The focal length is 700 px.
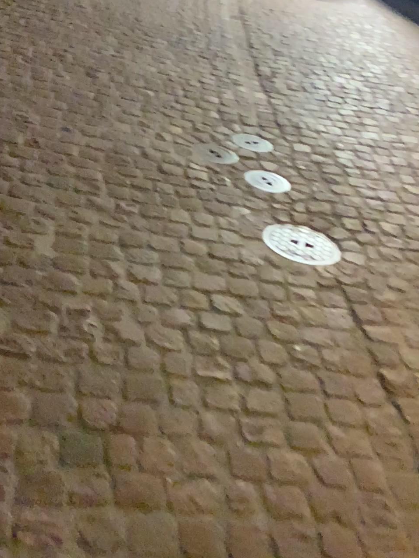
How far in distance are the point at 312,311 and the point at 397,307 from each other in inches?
12.9

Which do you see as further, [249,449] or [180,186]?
[180,186]

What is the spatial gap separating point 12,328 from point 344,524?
0.96 meters

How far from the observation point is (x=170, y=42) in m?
4.46

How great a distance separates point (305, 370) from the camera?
6.45 feet

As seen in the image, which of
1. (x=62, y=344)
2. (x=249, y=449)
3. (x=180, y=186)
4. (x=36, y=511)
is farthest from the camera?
(x=180, y=186)

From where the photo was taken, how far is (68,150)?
2789mm

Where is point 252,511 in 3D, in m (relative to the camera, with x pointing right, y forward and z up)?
(0.09, 1.52, -0.51)

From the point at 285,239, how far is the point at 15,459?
4.68 ft

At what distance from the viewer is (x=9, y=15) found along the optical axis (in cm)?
410

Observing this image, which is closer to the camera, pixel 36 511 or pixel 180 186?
pixel 36 511

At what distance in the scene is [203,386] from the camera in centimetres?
182

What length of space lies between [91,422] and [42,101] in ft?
6.40

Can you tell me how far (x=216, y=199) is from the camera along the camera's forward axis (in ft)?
9.08

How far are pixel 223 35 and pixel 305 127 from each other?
1.60 m

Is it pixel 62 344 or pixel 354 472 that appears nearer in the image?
pixel 354 472

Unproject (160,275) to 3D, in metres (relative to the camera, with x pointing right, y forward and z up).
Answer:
(-0.15, 2.21, 0.01)

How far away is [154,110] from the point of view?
339 cm

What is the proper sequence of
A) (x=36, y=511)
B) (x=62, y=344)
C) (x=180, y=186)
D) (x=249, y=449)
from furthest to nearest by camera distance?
(x=180, y=186) > (x=62, y=344) > (x=249, y=449) > (x=36, y=511)

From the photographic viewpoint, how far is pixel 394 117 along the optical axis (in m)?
4.14

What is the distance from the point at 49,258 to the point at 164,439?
2.53ft

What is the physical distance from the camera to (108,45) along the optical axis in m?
4.06

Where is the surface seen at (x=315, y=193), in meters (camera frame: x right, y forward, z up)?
(0.46, 3.03, 0.38)
